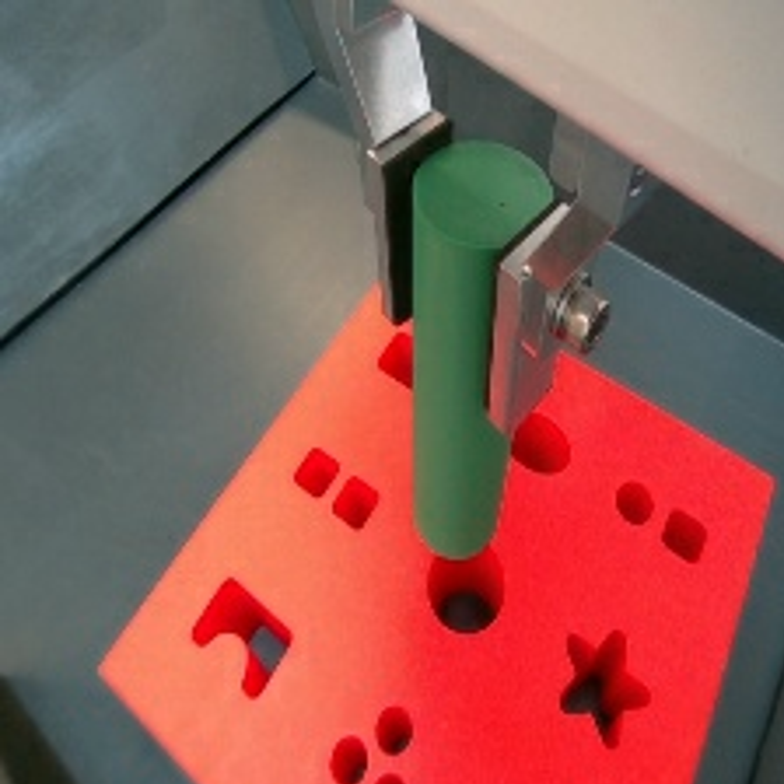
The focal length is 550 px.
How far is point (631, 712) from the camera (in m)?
0.224
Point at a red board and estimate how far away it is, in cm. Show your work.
Location: (302, 659)
Opposite edges: (187, 550), (711, 712)
Apparent span = √((711 - 187)² + (712 - 550)²) = 548 px
Real span ≈ 24.0 cm
Distance from the camera = focal length × real span / apparent span = 550 × 24.0 / 548 = 24.1 cm
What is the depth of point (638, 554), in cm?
25.3
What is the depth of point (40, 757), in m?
0.255
